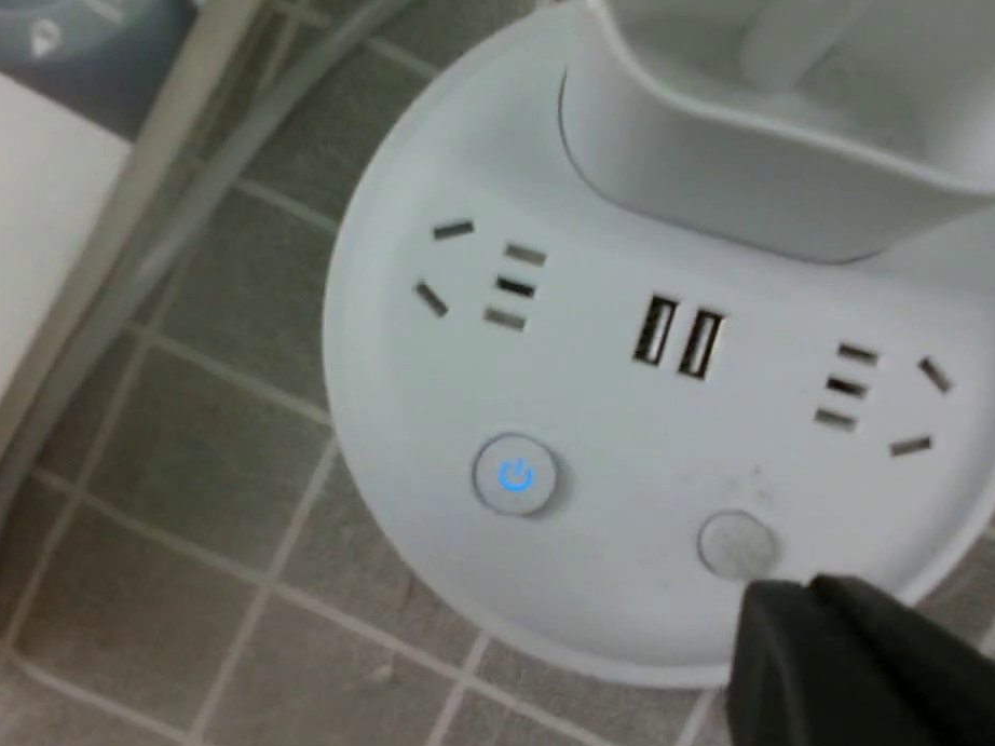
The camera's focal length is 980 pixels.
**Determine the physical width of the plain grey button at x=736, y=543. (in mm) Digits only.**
15

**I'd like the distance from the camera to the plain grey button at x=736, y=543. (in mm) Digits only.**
178

